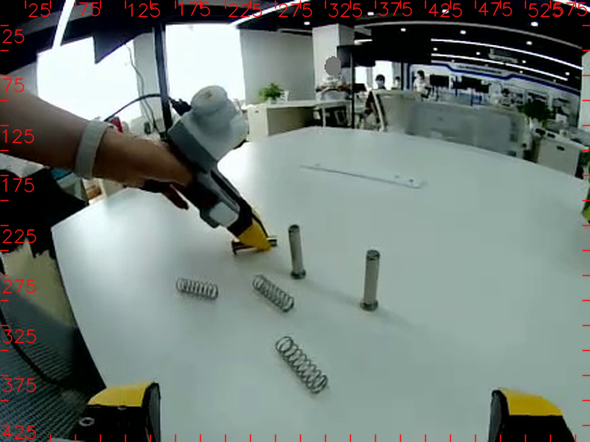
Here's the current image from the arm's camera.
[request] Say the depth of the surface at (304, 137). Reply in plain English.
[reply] From the look of it, the surface at (304, 137) is 1.085 m from the camera.
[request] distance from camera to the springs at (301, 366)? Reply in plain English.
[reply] The range from the camera to the springs at (301, 366) is 0.195 m.
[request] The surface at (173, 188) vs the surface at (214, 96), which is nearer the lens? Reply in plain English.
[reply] The surface at (173, 188) and the surface at (214, 96) differ in depth, and the closer of them is the surface at (214, 96).
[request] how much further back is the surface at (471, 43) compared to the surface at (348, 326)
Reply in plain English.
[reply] The extra depth of the surface at (471, 43) over the surface at (348, 326) is 3.901 m.
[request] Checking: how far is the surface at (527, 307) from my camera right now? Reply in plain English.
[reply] Relative to the camera, the surface at (527, 307) sits at a depth of 0.220 m.
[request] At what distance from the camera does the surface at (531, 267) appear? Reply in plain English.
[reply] The distance from the camera to the surface at (531, 267) is 0.274 m.
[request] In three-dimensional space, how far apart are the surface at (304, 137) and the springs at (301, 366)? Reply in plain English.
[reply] Between the surface at (304, 137) and the springs at (301, 366), the distance is 0.988 m.
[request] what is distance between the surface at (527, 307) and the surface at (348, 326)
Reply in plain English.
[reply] The direct distance between the surface at (527, 307) and the surface at (348, 326) works out to 0.195 m.
